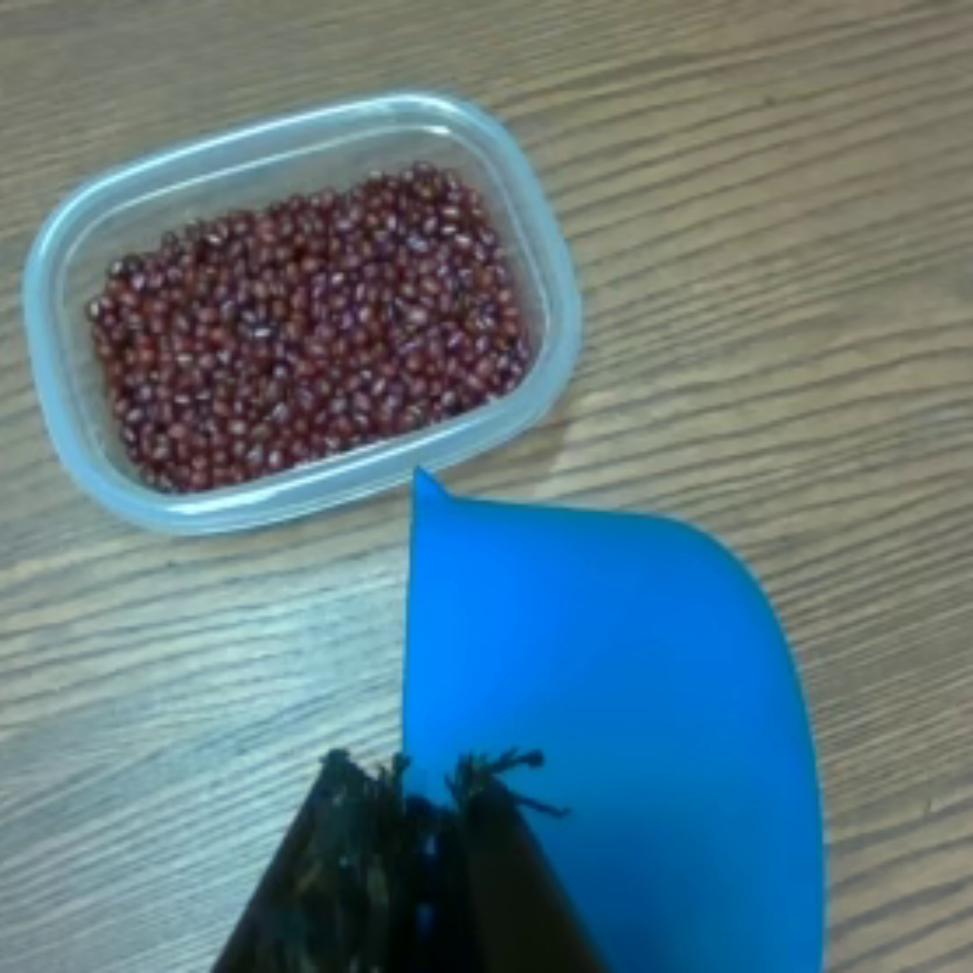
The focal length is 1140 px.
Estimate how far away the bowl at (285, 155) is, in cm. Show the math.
Actual span ~ 16.0 cm
Opposite edges: (39, 391), (559, 235)
Span in the image = sqrt((559 - 39)**2 + (391 - 235)**2) = 543 px
Distance = focal length * actual span / span in the image = 1140 * 16.0 / 543 = 33.6 cm
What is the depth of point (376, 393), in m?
0.36
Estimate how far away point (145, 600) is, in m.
0.39
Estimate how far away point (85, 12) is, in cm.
44.4
